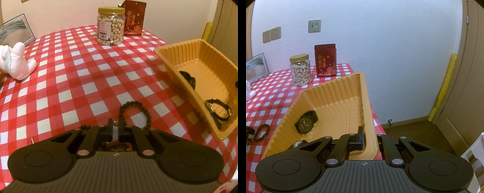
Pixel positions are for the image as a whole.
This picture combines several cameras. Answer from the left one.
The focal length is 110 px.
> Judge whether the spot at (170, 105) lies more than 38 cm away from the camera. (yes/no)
No
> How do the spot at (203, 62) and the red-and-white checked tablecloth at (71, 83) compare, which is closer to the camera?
red-and-white checked tablecloth at (71, 83)
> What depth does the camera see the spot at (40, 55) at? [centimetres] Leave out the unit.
30.7
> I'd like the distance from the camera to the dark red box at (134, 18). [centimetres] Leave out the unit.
38.5
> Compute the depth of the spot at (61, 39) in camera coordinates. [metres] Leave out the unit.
0.397
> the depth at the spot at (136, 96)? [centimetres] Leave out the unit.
22.0
